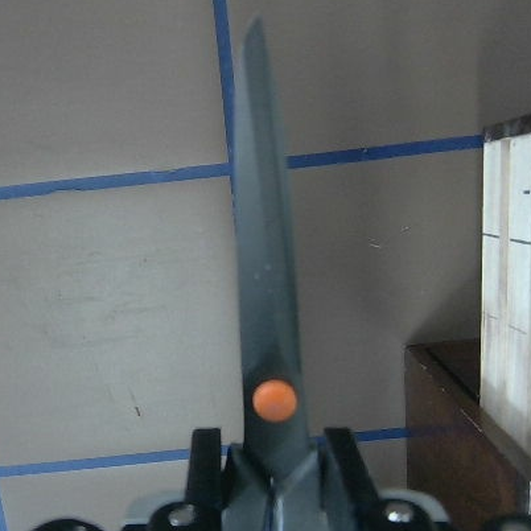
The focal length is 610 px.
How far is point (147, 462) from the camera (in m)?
0.532
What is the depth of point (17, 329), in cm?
50.5
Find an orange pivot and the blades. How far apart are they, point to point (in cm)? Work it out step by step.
Orange pivot: pixel (274, 398), depth ≈ 14.1 cm
Blades: pixel (263, 237), depth ≈ 13.1 cm
Gap across the image ≈ 3.7 cm
Depth gap = 14.1 − 13.1 = 1.0 cm
Total distance = √(gap across the image² + depth gap²) = √(3.7² + 1.0²) = 3.8 cm
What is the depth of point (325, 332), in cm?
50.4
